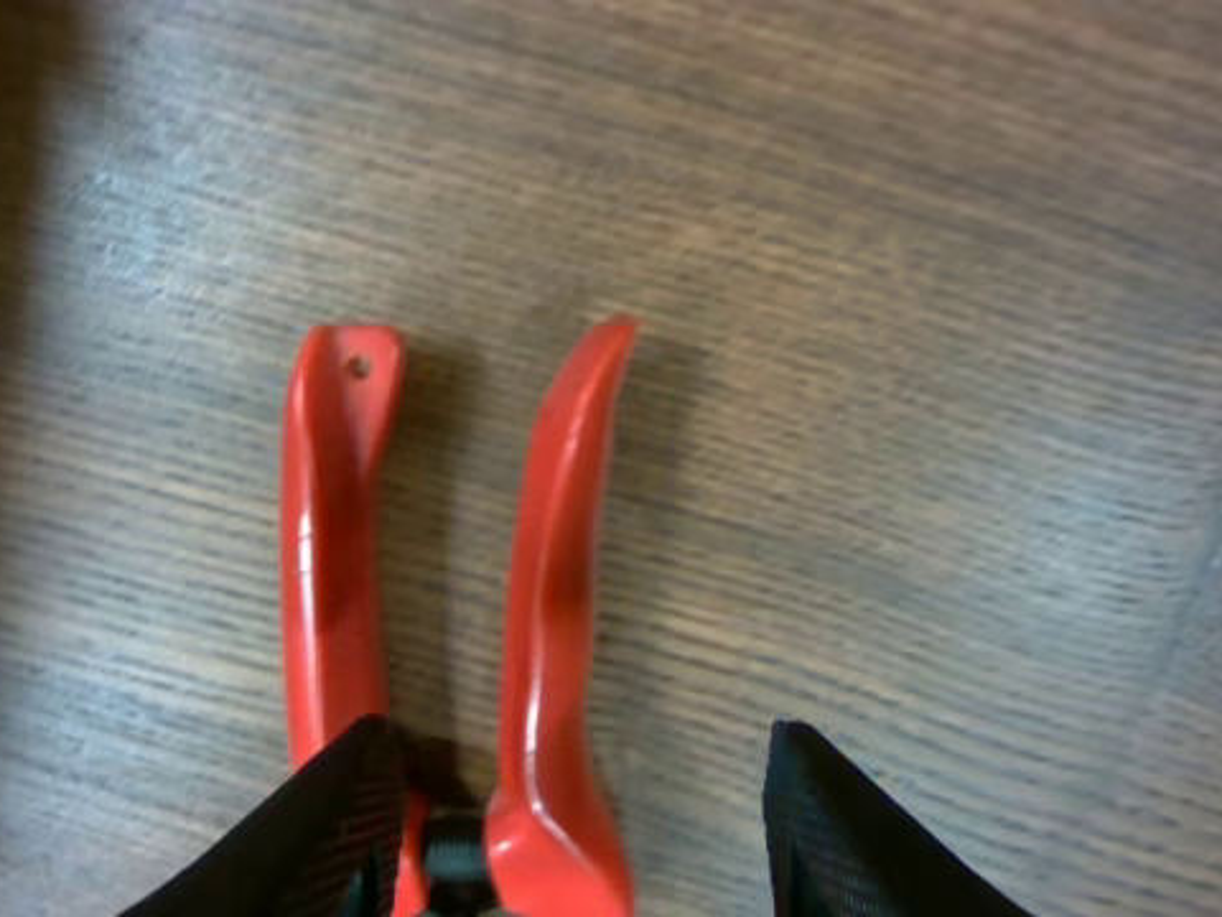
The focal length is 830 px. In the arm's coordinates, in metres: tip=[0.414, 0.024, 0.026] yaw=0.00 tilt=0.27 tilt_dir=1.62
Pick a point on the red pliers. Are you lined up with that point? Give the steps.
Red pliers: pixel (556, 864)
Going straight down, the gripper lands at: (587, 676)
Error right in the image: about -0.005 m
Error up in the image: about -0.030 m
Image right, in the arm's axes = (cos(yaw), sin(yaw)) = (cos(0.00), sin(0.00)) = (1.000, 0.000)
Image up, in the arm's axes = (-sin(yaw), cos(yaw)) = (0.000, 1.000)
Move = error right * image right + error up * image up = -0.005 * (1.000, 0.000) + (-0.030) * (0.000, 1.000) = (-0.005, -0.030) m
Goal = tip + move = (0.414, 0.024) + (-0.005, -0.030) = (0.409, -0.006) m
Distance to move = sqrt((-0.005)^2 + (-0.030)^2) = 0.030 m
Lined up (within 0.02 m)? 0.030 >= 0.02, so no
